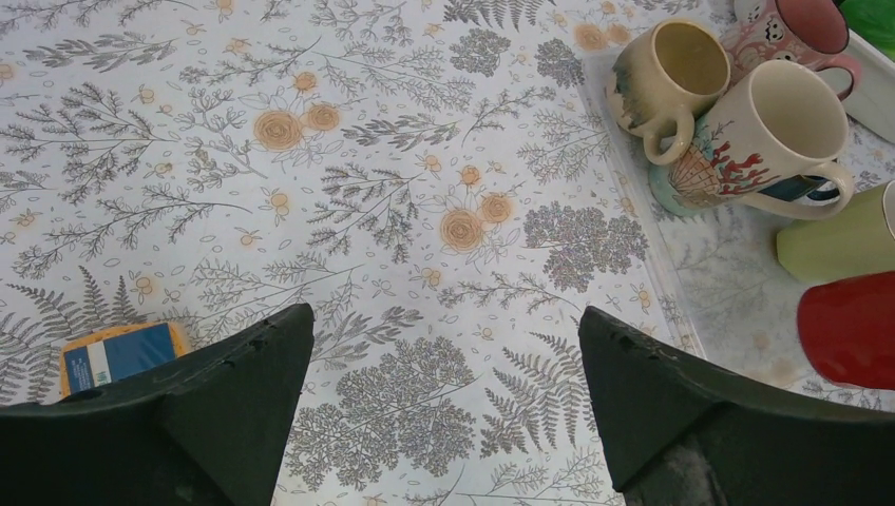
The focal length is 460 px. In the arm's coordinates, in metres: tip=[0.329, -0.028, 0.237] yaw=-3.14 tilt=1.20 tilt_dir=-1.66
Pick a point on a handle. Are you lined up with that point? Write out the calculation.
Handle: at (831, 171)
Spot straight below the gripper: (380, 368)
Gap right in the picture ≈ 0.338 m
Gap up in the picture ≈ 0.150 m
Picture right, in the arm's axes = (cos(yaw), sin(yaw)) = (cos(-3.14), sin(-3.14)) = (-1.000, -0.002)
Picture up, in the arm's axes = (-sin(yaw), cos(yaw)) = (0.002, -1.000)
Move = gap right × picture right + gap up × picture up = 0.338 × (-1.000, -0.002) + 0.150 × (0.002, -1.000) = (-0.338, -0.151) m
New position = tip + move = (0.329, -0.028) + (-0.338, -0.151) = (-0.009, -0.179) m
Length of the move = √((-0.338)² + (-0.151)²) = 0.370 m
Lined up (within 0.02 m)? 0.370 ≥ 0.02, so no
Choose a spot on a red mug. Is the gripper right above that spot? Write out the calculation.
Red mug: at (846, 308)
Spot straight below the gripper: (380, 368)
Gap right in the picture ≈ 0.326 m
Gap up in the picture ≈ 0.039 m
Picture right, in the arm's axes = (cos(yaw), sin(yaw)) = (cos(-3.14), sin(-3.14)) = (-1.000, -0.002)
Picture up, in the arm's axes = (-sin(yaw), cos(yaw)) = (0.002, -1.000)
Move = gap right × picture right + gap up × picture up = 0.326 × (-1.000, -0.002) + 0.039 × (0.002, -1.000) = (-0.326, -0.040) m
New position = tip + move = (0.329, -0.028) + (-0.326, -0.040) = (0.003, -0.068) m
Length of the move = √((-0.326)² + (-0.040)²) = 0.328 m
Lined up (within 0.02 m)? 0.328 ≥ 0.02, so no
